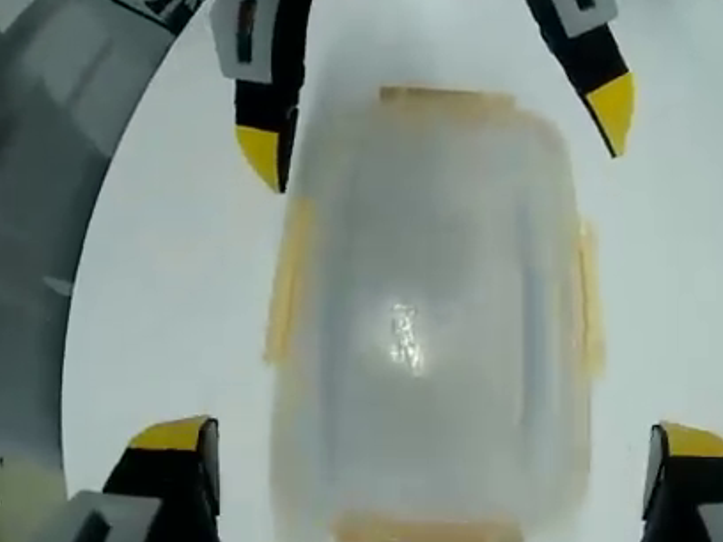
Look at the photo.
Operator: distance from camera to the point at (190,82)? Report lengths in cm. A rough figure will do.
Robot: 29 centimeters
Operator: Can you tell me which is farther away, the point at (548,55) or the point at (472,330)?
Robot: the point at (548,55)
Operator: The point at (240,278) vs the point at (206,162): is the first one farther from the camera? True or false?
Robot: false
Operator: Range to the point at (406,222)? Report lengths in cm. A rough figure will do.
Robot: 21 centimeters
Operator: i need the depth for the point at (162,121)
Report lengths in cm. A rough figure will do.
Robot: 27 centimeters
